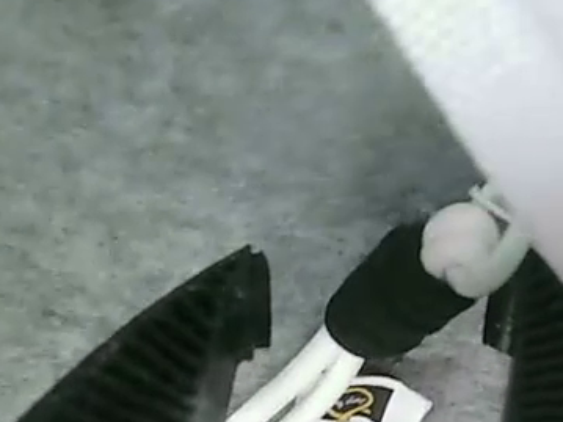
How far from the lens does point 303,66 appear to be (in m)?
0.111

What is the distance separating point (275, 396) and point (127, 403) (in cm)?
7.1

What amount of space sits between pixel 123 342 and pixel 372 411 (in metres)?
0.082

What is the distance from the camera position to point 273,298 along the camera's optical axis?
0.150 metres

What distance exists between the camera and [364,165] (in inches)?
4.83

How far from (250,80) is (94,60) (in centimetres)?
2.6

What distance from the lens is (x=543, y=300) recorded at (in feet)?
0.362

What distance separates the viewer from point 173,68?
0.379 ft

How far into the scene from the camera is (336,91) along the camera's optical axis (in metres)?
0.113

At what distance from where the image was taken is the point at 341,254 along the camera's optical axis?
0.455 ft

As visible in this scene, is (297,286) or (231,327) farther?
(297,286)

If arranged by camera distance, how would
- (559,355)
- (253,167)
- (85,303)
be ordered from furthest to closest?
(85,303), (253,167), (559,355)

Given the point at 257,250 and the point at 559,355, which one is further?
the point at 257,250

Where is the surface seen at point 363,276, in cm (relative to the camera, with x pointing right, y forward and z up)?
(1.5, 13.1, -1.2)

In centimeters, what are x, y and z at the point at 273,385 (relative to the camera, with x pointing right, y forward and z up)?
(-0.2, 16.2, -3.9)

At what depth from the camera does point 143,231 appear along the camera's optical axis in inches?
5.61

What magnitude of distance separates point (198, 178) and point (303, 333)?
0.046 meters

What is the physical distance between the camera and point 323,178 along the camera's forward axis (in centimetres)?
12.6

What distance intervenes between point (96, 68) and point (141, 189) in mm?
26

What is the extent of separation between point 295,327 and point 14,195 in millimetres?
63

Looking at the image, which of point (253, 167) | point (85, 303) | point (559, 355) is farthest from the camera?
point (85, 303)

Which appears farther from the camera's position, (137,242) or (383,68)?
(137,242)

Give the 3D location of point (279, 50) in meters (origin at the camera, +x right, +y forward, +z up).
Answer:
(0.000, 0.110, 0.025)
